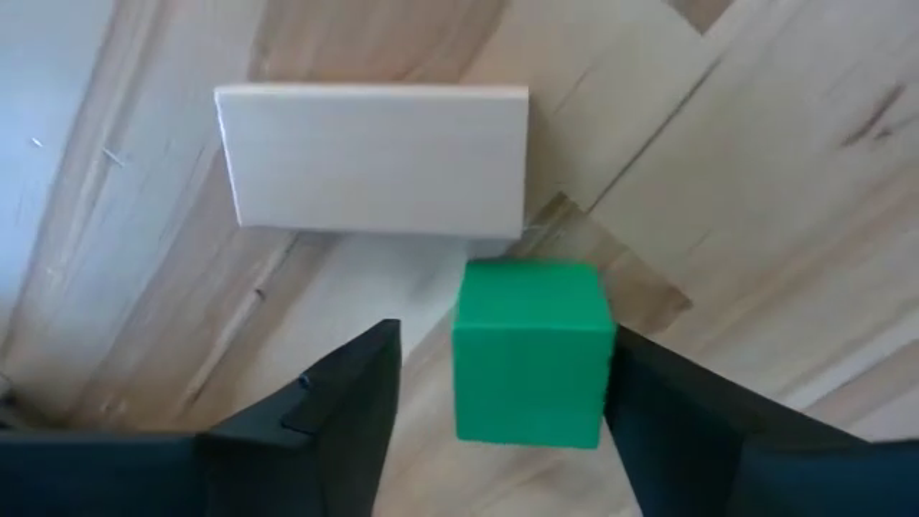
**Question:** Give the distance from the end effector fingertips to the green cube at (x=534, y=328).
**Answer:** 0.025 m.

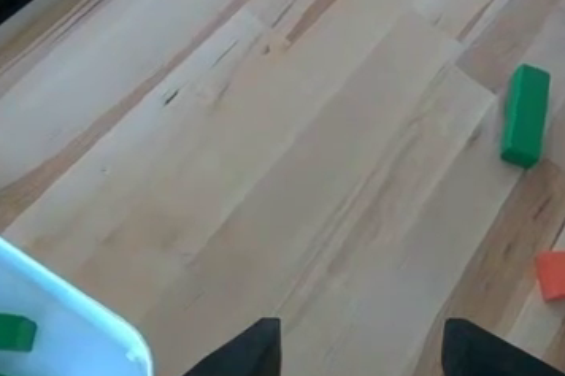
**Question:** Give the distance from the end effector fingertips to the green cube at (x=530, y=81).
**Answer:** 0.326 m.

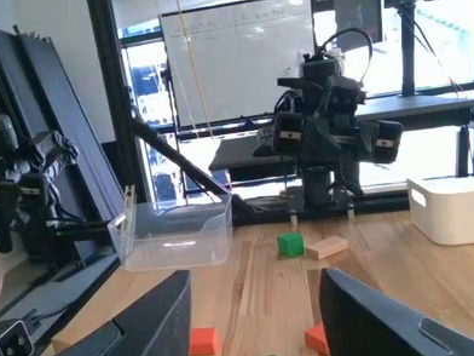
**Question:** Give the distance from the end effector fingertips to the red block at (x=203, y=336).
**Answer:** 0.332 m.

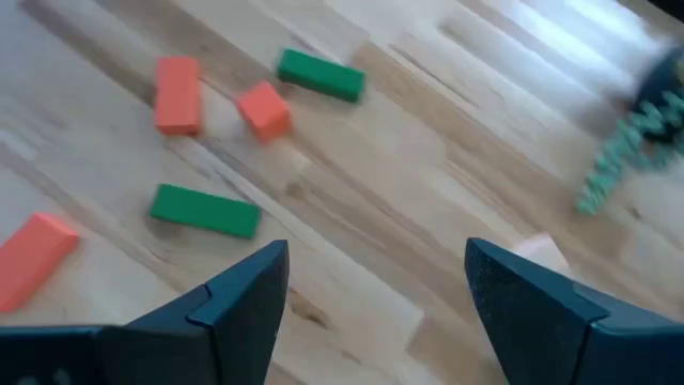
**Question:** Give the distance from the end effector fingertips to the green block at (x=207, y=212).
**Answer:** 0.186 m.

